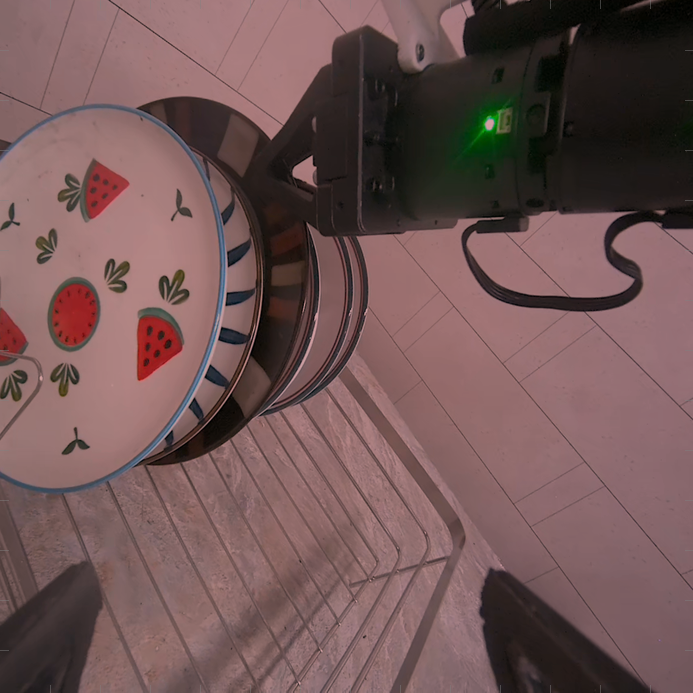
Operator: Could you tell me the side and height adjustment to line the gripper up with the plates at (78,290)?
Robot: left by 12.2 centimeters; up by 0.9 centimeters
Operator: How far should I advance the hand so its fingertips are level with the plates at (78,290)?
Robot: 17.4 centimeters
